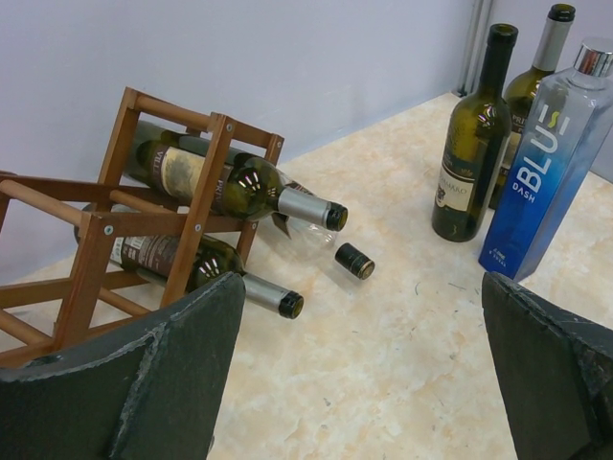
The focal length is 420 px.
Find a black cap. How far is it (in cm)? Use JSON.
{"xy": [350, 258], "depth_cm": 53.1}
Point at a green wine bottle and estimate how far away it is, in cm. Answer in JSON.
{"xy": [251, 195], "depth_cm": 43.5}
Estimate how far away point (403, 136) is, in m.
0.795
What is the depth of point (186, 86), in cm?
57.2
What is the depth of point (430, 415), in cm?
44.2
